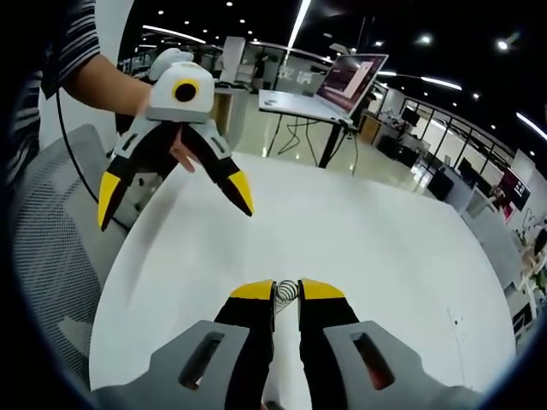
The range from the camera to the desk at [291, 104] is 46.3 cm.
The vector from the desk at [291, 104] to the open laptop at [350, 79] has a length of 23.0 cm.
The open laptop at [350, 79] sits 45.4 cm from the camera.
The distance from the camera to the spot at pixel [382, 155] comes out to 413.9 cm.
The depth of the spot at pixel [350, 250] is 28.7 cm.
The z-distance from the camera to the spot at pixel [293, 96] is 61.0 cm.
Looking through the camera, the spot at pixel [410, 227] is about 39.2 cm away.
